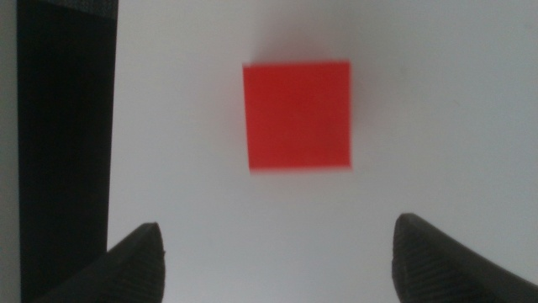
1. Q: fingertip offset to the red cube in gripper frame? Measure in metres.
right 0.009; up 0.035; forward 0.066
